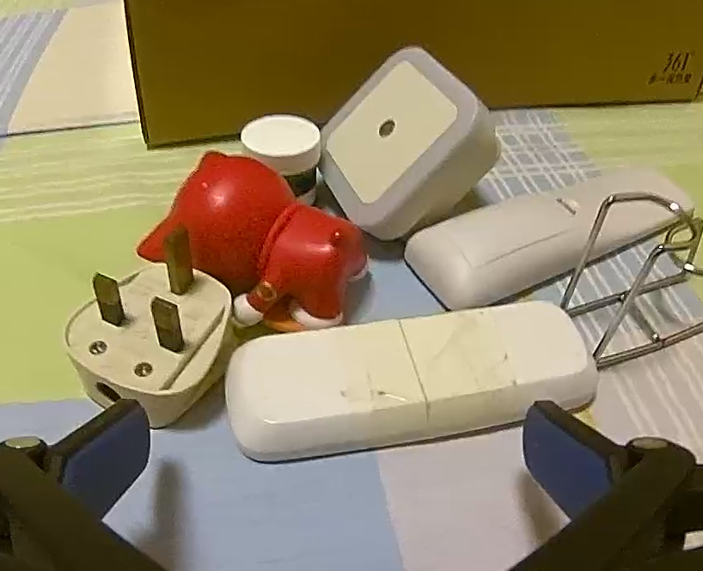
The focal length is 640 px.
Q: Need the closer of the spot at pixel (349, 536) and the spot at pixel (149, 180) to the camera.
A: spot at pixel (349, 536)
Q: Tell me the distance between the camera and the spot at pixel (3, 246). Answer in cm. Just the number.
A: 23.4
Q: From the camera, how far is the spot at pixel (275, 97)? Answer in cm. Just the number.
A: 28.3
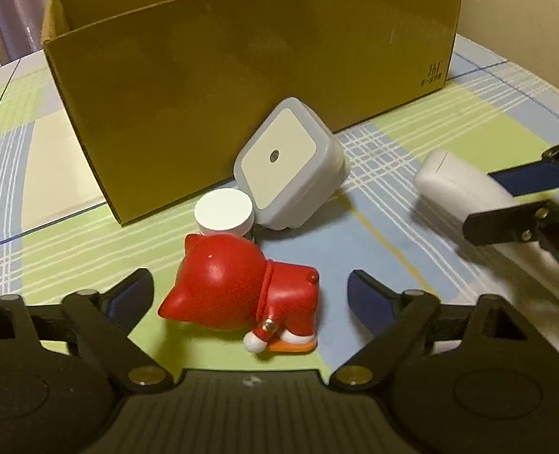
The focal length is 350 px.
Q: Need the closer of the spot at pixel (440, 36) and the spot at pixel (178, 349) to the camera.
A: spot at pixel (178, 349)
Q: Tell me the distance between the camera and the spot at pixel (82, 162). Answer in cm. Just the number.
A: 25.7
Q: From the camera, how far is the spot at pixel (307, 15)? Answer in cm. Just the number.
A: 18.0
